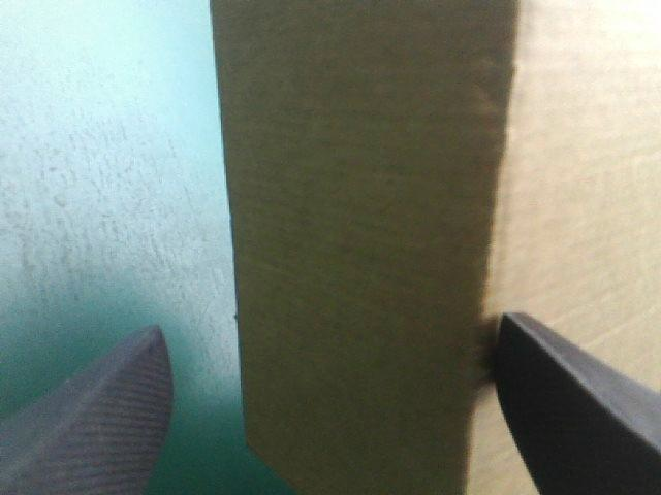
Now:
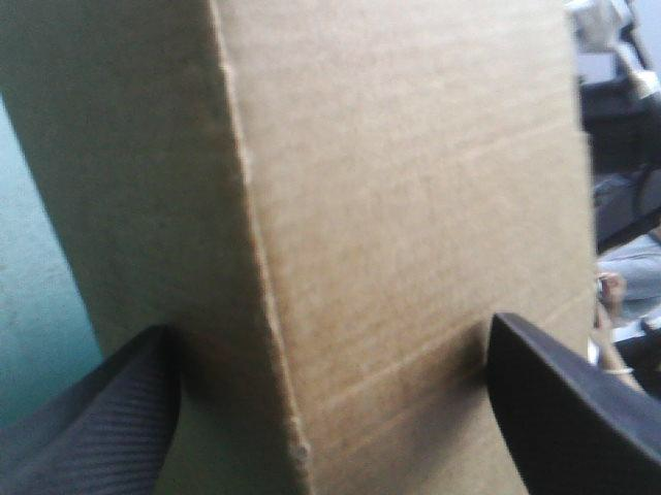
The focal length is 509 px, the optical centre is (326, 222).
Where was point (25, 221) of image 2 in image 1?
[85, 171]
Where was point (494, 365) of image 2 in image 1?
on the gripper
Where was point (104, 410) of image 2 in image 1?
on the gripper
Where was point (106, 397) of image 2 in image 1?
on the gripper
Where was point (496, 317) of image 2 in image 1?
on the gripper
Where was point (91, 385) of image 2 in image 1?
on the gripper
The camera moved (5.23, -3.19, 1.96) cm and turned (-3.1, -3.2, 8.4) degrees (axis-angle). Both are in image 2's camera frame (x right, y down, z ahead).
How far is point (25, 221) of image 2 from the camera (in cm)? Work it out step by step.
Same point in image 1: (85, 171)
Lens distortion: small
Corrected for the turn = (85, 171) rotated by (3.1, 3.2, -8.4) degrees = (111, 178)
Parallax in x = 111 − 25 = 86 px
Pixels from centre = 111 − 326 = -215 px
Depth = (focal length × move right − pixels from centre × move ahead) / parallax = (509 × 5.23 − (-215) × 1.96) / 86 = (2662.07 − (-421.4)) / 86 = 3083.47 / 86 = 35.9 cm
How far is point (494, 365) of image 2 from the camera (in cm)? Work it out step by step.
Same point in image 1: it moves with the camera, so can't triangulate
Depth by eye ≈ 11.4 cm
